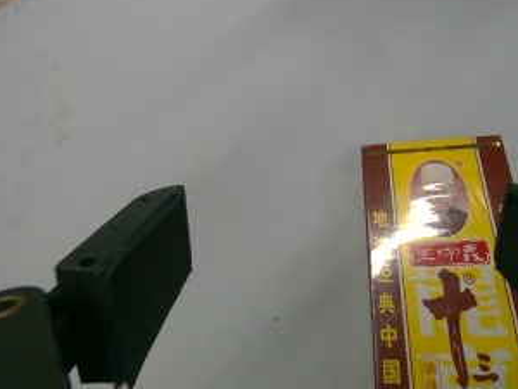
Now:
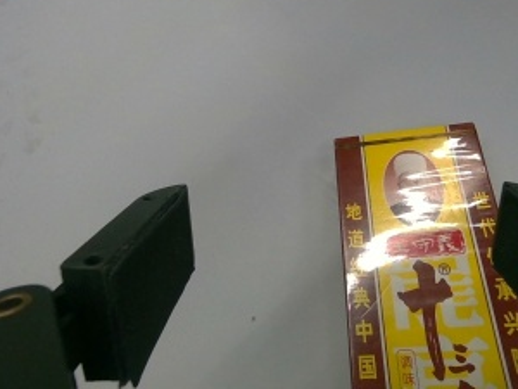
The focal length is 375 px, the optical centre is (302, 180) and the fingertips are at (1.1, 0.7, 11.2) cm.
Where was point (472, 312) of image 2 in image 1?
[496, 322]
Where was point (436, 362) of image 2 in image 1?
[460, 370]
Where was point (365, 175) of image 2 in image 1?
[391, 183]
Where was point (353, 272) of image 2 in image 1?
[378, 277]
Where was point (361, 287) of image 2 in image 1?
[387, 293]
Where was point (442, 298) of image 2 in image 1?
[467, 307]
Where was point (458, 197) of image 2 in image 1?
[484, 209]
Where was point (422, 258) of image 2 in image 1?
[447, 267]
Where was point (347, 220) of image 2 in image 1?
[373, 226]
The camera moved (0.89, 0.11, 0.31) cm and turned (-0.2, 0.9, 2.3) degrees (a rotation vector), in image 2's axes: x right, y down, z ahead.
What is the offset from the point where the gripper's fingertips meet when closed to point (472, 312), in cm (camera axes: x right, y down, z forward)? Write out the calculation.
In image 1: (496, 322)
Lens distortion: small
Without the rotation = (496, 322) rotated by (0.2, -0.9, -2.3) degrees = (494, 312)
Disparity in x = 494 - 472 = 22 px
Pixels from centre = 494 - 302 = 192 px
Depth = (focal length × move right - pixels from centre × move ahead) / disparity = (375 × 0.89 - 192 × 0.31) / 22 = (333.75 - 59.52) / 22 = 274.23 / 22 = 12.5 cm
Right of the camera = (x - centre x) × depth / focal length = (472 - 302) × 12.5 / 375 = 5.7 cm
Down from the camera = (y - centre y) × depth / focal length = (312 - 180) × 12.5 / 375 = 4.4 cm
Offset = (right, down, depth) - fingertips = (5.7, 4.4, 12.5) - (1.1, 0.7, 11.2) = (4.6, 3.7, 1.3) cm
Would the fingertips close on that exact spot? no
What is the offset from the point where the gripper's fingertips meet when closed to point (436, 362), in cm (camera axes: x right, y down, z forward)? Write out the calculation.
In image 1: (460, 370)
Lens distortion: small
Without the rotation = (460, 370) rotated by (0.2, -0.9, -2.3) degrees = (460, 361)
Disparity in x = 460 - 436 = 24 px
Pixels from centre = 460 - 302 = 158 px
Depth = (focal length × move right - pixels from centre × move ahead) / disparity = (375 × 0.89 - 158 × 0.31) / 24 = (333.75 - 48.98) / 24 = 284.77 / 24 = 11.9 cm
Right of the camera = (x - centre x) × depth / focal length = (436 - 302) × 11.9 / 375 = 4.3 cm
Down from the camera = (y - centre y) × depth / focal length = (362 - 180) × 11.9 / 375 = 5.8 cm
Offset = (right, down, depth) - fingertips = (4.3, 5.8, 11.9) - (1.1, 0.7, 11.2) = (3.2, 5.1, 0.7) cm
Would the fingertips close on that exact spot? no
